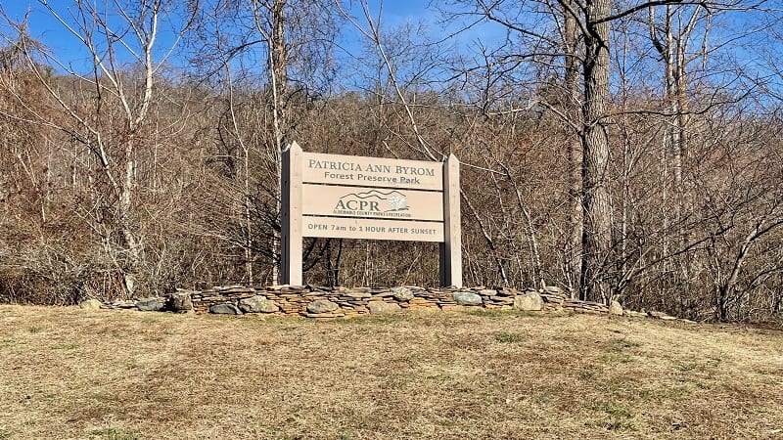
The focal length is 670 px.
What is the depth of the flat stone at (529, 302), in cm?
860.2
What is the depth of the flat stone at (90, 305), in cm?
843.8
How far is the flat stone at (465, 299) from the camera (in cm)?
851.6
